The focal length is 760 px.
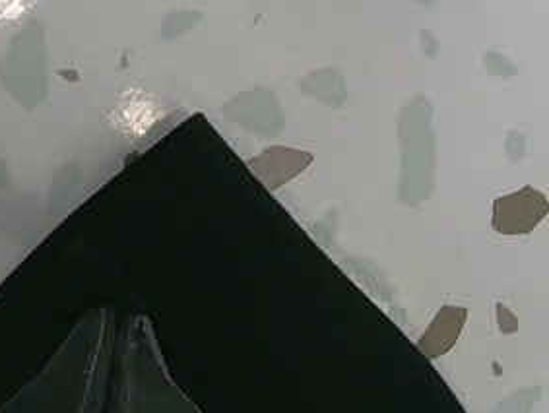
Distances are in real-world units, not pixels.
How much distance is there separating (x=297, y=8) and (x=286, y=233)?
0.061 metres

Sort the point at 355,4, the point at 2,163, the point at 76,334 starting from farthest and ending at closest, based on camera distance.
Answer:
the point at 355,4, the point at 2,163, the point at 76,334

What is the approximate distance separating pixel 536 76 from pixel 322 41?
66mm

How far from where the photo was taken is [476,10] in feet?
0.728

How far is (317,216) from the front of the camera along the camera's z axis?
0.216 meters

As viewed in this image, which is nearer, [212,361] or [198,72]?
[198,72]

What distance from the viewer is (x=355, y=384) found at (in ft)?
0.763

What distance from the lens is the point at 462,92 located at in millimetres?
224

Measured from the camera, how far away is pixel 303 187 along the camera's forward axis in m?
0.214

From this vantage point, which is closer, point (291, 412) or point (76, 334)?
point (76, 334)

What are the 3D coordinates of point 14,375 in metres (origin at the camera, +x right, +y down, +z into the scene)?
(-0.069, 0.045, 0.194)

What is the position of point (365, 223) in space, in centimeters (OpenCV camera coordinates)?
(2.5, 0.5, 22.1)

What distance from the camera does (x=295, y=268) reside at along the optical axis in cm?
21.8

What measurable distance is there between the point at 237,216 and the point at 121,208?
0.107ft

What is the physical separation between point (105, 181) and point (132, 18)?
0.141 ft

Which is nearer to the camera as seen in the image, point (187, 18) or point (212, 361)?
point (187, 18)

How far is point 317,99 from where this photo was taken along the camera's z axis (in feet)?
0.693

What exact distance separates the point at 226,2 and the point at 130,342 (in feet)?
0.358

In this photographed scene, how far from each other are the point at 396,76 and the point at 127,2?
0.254 ft

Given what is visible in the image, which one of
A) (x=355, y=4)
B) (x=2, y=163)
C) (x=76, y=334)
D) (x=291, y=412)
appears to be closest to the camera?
(x=76, y=334)

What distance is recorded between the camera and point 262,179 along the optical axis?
0.210m

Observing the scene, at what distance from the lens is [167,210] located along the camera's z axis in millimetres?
202

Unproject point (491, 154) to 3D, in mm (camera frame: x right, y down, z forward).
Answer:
(62, -15, 230)
